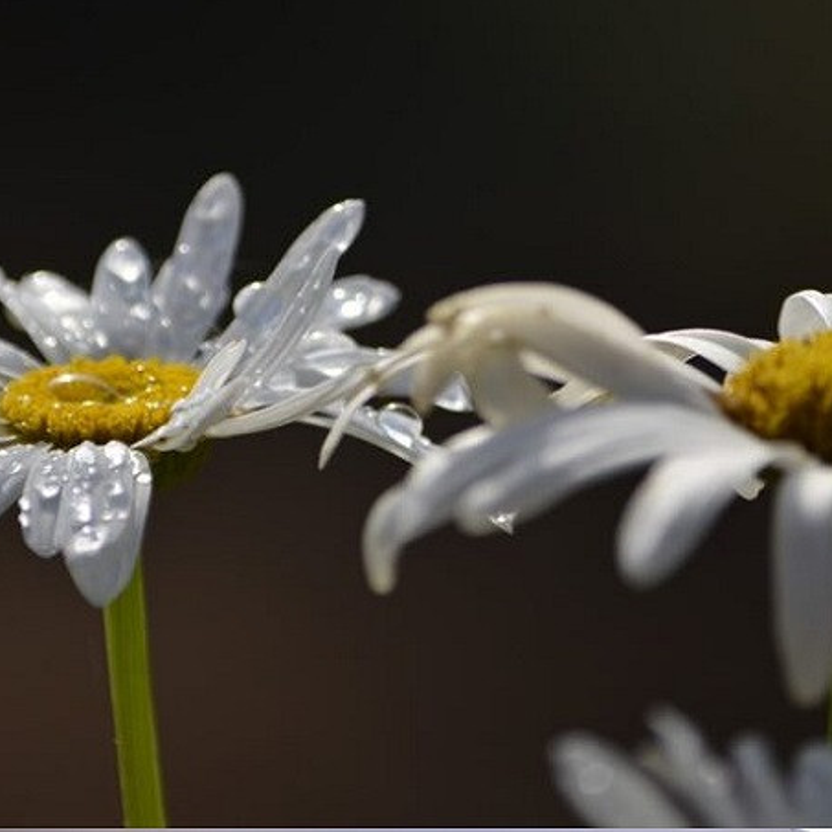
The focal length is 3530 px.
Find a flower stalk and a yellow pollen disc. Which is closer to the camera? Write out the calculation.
Flower stalk: pixel (134, 708), depth ≈ 22.8 cm
Yellow pollen disc: pixel (94, 399), depth ≈ 26.8 cm
Compare the depths: 22.8 < 26.8
Answer: flower stalk
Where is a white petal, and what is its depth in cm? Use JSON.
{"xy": [586, 454], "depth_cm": 19.5}
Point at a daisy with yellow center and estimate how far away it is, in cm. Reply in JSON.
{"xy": [72, 417], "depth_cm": 26.2}
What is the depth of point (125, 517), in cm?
23.7
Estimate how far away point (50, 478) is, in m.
0.249
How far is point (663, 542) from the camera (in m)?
0.186
